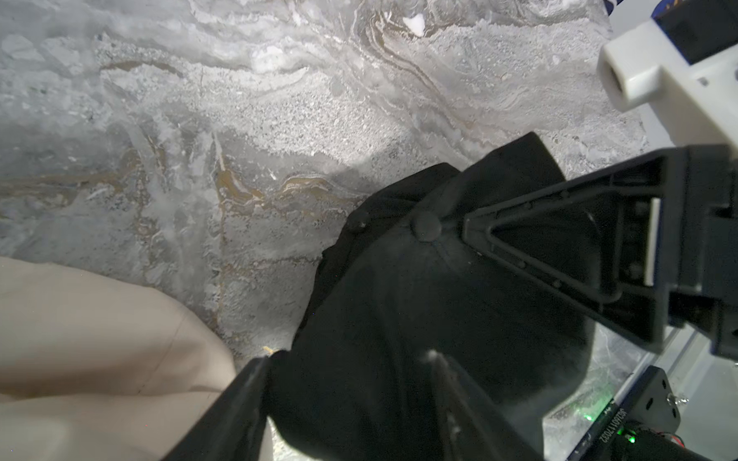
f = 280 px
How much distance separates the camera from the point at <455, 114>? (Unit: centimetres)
24 cm.
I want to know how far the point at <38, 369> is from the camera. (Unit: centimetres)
10 cm.
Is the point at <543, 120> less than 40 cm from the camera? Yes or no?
Yes.
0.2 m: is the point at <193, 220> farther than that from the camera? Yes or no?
No.
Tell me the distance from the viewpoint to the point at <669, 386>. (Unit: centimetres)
34 cm.
